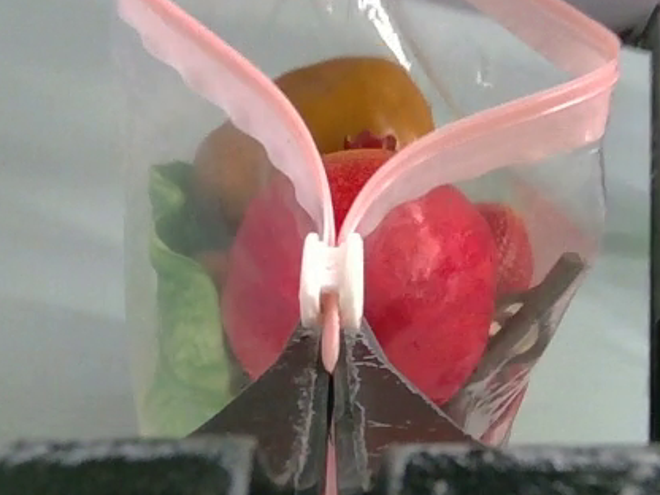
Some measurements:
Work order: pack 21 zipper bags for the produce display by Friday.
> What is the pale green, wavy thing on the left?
It looks like a leaf, perhaps lettuce.
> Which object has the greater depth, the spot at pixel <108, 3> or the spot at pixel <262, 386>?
the spot at pixel <108, 3>
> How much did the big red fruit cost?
I can't tell its price from a photo.
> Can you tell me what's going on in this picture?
A dark gripper is holding the slider of a partly open, pink-edged clear zipper bag filled with what look like fruits and some greenery.
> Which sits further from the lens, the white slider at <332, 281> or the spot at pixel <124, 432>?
the spot at pixel <124, 432>
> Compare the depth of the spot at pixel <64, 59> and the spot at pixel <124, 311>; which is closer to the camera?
the spot at pixel <124, 311>
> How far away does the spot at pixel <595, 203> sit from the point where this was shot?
51.7 cm
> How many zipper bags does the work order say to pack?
21 zipper bags
